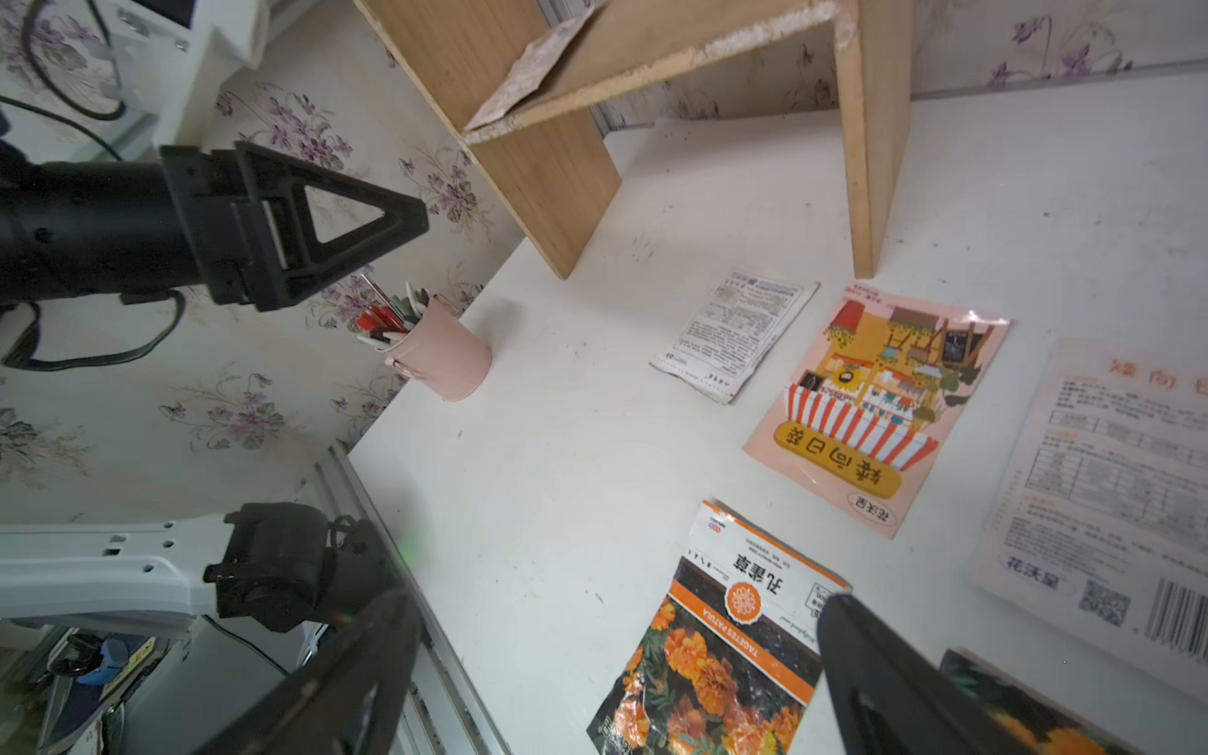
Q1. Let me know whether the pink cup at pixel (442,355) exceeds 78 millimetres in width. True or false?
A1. True.

